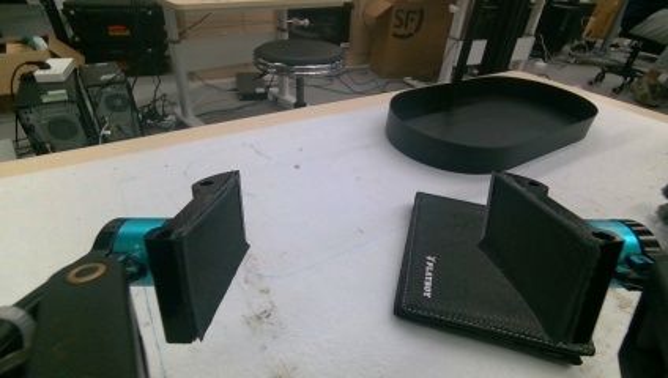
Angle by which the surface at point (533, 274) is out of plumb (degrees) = 1
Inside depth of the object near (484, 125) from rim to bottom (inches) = 1.2
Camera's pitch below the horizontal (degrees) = 34
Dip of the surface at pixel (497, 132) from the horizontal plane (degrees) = 1
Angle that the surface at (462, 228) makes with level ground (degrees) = 3
